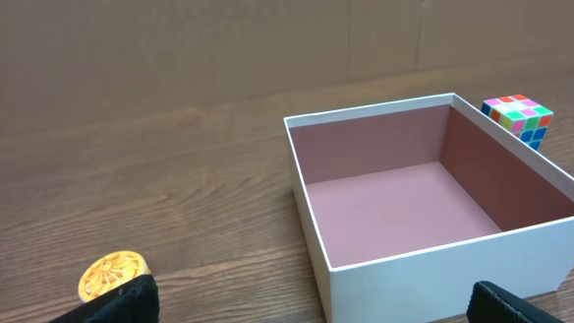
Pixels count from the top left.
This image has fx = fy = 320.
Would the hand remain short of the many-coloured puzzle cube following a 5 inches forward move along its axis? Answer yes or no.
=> yes
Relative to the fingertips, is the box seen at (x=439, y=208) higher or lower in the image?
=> higher
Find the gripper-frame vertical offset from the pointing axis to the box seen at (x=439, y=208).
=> down by 4.1 inches
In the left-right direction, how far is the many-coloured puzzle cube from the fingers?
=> right by 9.6 inches
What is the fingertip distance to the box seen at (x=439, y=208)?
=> 10.8 inches
